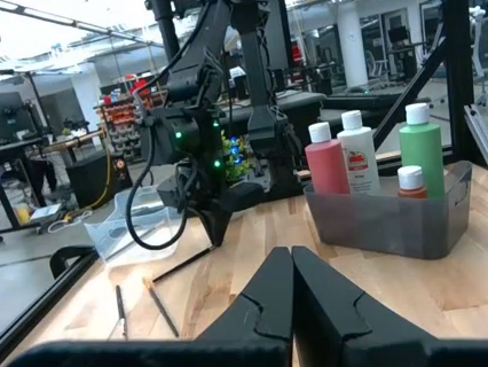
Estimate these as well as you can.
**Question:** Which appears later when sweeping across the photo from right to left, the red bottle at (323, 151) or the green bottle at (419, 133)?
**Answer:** the red bottle

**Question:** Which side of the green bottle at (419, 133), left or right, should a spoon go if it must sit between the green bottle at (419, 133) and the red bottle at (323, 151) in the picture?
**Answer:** left

